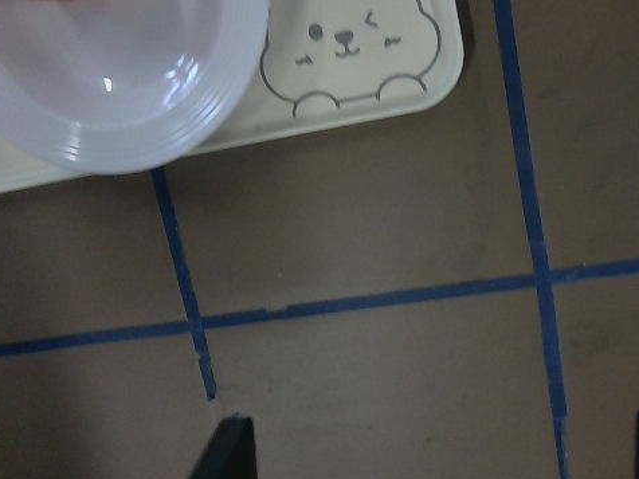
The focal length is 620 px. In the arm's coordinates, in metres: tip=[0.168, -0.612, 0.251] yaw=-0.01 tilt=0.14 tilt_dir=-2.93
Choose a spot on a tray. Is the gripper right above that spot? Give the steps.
Tray: pixel (363, 39)
Spot straight below the gripper: (465, 235)
Error right in the image ~ -0.063 m
Error up in the image ~ 0.128 m
Image right, in the arm's axes = (cos(yaw), sin(yaw)) = (cos(-0.01), sin(-0.01)) = (1.000, -0.010)
Image up, in the arm's axes = (-sin(yaw), cos(yaw)) = (0.010, 1.000)
Move = error right * image right + error up * image up = -0.063 * (1.000, -0.010) + 0.128 * (0.010, 1.000) = (-0.062, 0.129) m
Goal = tip + move = (0.168, -0.612) + (-0.062, 0.129) = (0.106, -0.483) m
Distance to move = sqrt((-0.062)**2 + 0.129**2) = 0.143 m
Lined up (within 0.02 m)? 0.143 >= 0.02, so no
